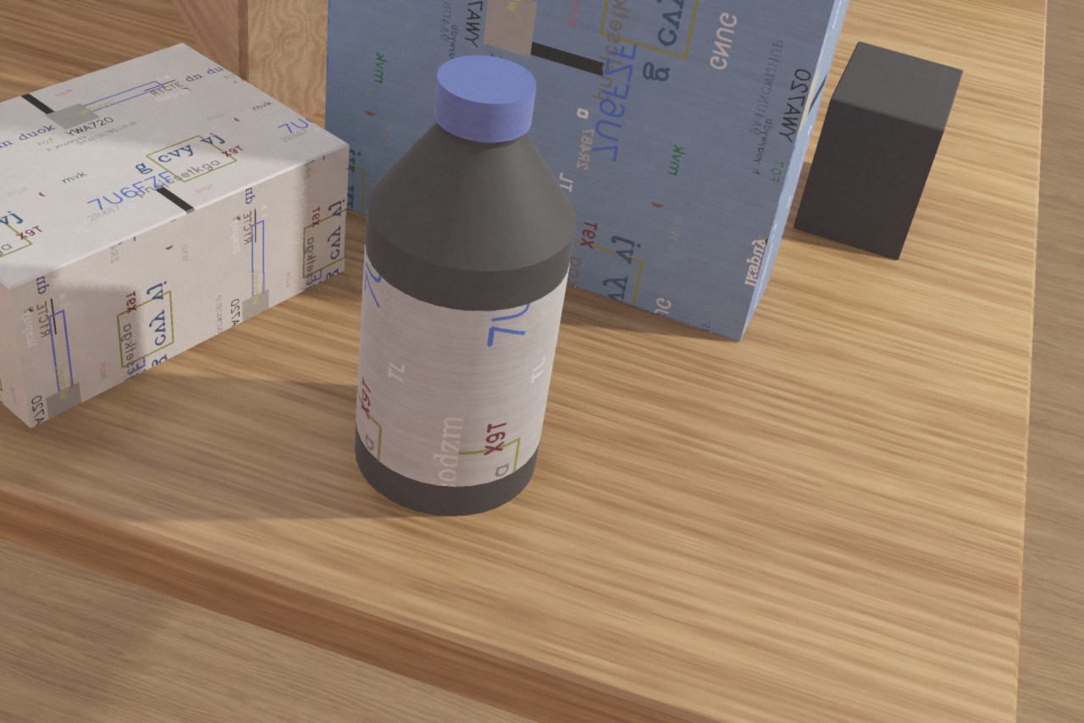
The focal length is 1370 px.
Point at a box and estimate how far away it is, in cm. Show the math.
Pixel: (876, 149)
Endpoints: (847, 243), (906, 54)
Size in the image = √((906 − 847)² + (243 − 54)²) = 198 px
Physical size ≈ 9.5 cm
Distance = focal length × physical size / size in the image = 1370 × 9.5 / 198 = 65.7 cm
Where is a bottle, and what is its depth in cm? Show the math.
Pixel: (461, 300)
Endpoints: (363, 279), (564, 291)
Size in the image = √((564 − 363)² + (291 − 279)²) = 201 px
Physical size ≈ 6.5 cm
Distance = focal length × physical size / size in the image = 1370 × 6.5 / 201 = 44.3 cm
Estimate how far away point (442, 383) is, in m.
0.443
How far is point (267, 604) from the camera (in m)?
0.461
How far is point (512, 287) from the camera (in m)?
0.422
